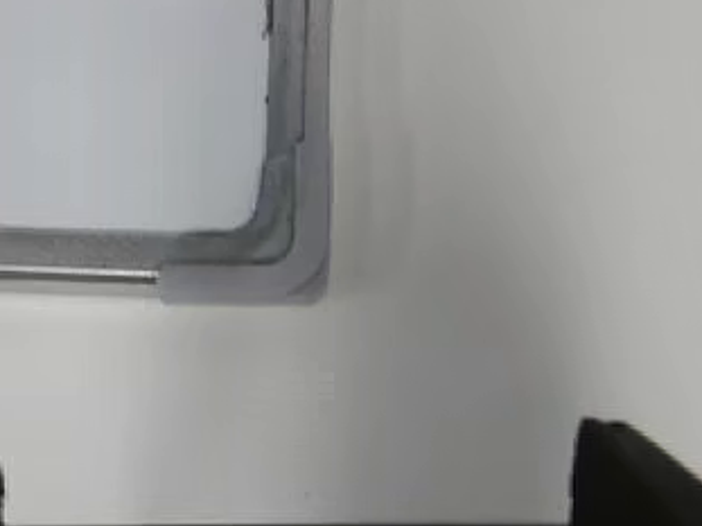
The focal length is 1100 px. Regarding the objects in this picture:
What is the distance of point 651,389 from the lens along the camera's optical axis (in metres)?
0.313

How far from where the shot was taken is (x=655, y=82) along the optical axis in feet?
1.103

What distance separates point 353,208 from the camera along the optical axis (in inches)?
12.68

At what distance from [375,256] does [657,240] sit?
0.081 metres

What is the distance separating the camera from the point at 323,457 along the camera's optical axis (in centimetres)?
30.5

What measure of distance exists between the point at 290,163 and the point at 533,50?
8.5cm

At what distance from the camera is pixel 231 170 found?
0.311 meters

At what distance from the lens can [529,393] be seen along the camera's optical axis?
311mm

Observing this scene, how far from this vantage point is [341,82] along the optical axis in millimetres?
332

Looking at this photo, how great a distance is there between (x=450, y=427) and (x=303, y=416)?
1.60 inches

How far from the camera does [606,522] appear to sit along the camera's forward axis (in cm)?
10.9

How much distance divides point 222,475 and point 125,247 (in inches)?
2.69

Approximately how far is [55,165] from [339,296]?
0.291 feet

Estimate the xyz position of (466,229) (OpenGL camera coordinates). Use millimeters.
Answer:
(33, 10, -322)

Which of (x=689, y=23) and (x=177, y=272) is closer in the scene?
(x=177, y=272)

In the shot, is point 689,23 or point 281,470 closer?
point 281,470

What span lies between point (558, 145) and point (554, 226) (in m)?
0.025

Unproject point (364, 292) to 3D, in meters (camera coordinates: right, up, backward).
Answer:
(0.004, -0.008, -0.316)

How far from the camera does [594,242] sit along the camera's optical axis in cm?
32.3

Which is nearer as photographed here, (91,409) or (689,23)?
(91,409)

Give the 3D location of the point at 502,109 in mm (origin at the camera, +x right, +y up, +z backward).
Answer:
(45, 46, -332)
